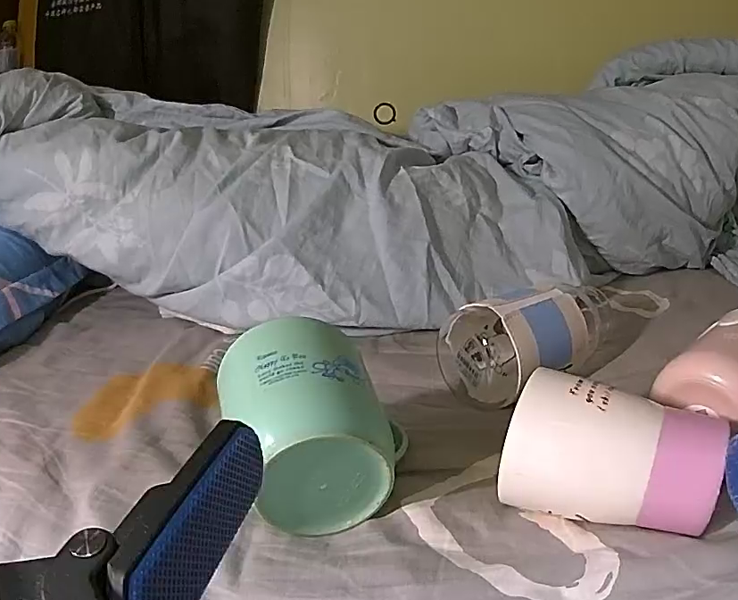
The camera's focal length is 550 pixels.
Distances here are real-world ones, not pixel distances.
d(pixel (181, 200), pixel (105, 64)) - 58.6cm
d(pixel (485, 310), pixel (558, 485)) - 16.9cm
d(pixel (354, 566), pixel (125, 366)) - 31.1cm
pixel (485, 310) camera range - 39.0cm
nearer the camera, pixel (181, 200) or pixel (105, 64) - Pixel (181, 200)
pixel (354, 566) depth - 23.7cm
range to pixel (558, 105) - 61.7cm
